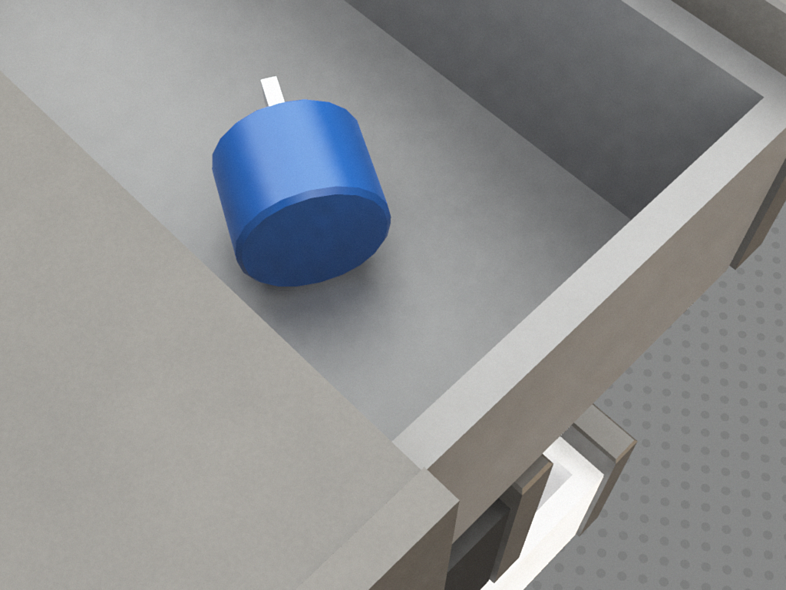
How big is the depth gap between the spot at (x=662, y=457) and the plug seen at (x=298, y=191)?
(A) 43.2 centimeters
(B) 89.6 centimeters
A

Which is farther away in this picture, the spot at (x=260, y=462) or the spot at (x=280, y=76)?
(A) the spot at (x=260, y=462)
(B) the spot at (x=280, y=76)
B

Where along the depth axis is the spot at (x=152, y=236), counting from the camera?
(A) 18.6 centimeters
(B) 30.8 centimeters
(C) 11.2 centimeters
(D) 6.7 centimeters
A

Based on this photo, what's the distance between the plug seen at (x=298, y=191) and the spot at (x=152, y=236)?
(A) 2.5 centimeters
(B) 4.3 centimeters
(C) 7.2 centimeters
C

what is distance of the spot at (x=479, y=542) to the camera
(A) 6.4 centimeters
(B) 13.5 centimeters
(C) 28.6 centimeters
C

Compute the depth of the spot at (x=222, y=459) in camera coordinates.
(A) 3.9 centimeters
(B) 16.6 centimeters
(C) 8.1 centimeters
B

